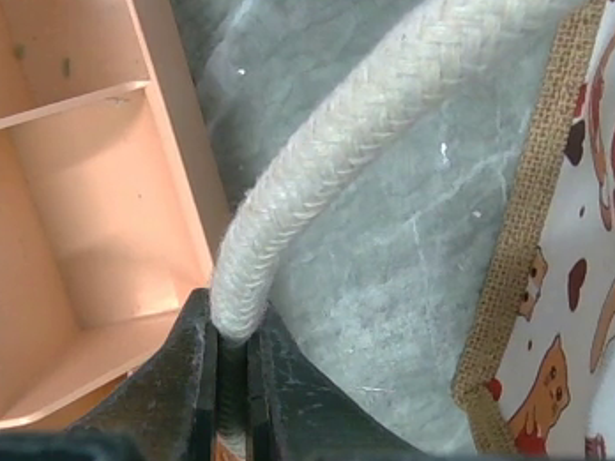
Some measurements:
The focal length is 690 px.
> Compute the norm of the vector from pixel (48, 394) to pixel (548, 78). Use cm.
About 18.6 centimetres, straight-line.
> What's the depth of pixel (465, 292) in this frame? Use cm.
25.9 centimetres, roughly.
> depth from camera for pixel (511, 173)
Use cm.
I'd say 24.6 centimetres.
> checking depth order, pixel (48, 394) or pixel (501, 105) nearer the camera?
Pixel (48, 394), it seems.
